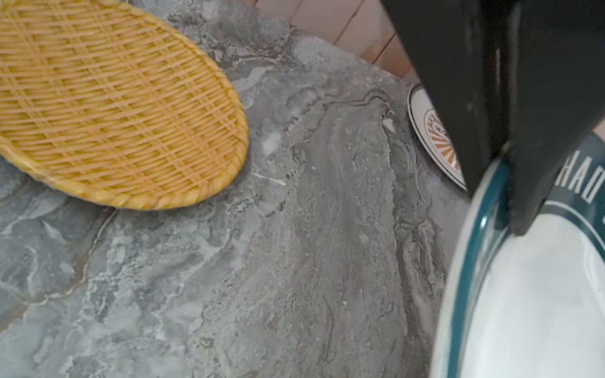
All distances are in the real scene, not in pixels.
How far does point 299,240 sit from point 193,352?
0.122 m

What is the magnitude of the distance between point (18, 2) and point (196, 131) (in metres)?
0.130

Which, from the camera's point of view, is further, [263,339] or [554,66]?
[263,339]

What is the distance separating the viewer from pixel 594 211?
0.167m

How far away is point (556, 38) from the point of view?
0.224ft

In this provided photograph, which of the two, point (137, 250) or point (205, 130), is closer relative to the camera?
point (137, 250)

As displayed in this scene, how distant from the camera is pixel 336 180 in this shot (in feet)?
1.434

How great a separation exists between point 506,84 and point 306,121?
378 millimetres

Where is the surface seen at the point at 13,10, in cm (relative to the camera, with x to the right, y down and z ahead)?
(-18.3, -10.6, 34.2)

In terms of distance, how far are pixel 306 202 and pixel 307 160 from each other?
0.048 metres

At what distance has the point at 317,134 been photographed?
1.509ft

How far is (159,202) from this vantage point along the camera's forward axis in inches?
11.88

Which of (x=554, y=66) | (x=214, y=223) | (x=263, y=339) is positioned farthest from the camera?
(x=214, y=223)

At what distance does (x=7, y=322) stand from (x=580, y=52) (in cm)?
27.1

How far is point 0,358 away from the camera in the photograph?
9.37 inches

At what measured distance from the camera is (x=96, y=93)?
1.147 ft

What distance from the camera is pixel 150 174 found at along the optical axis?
32.5cm

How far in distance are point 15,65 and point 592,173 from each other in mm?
332

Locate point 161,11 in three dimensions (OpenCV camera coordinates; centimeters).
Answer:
(-12.0, -14.5, 44.9)

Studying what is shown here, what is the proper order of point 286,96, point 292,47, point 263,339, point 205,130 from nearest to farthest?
1. point 263,339
2. point 205,130
3. point 286,96
4. point 292,47

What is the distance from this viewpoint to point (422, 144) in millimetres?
544

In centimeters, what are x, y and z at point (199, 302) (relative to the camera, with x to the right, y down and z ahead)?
(-6.3, 6.8, 30.3)

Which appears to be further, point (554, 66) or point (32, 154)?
point (32, 154)
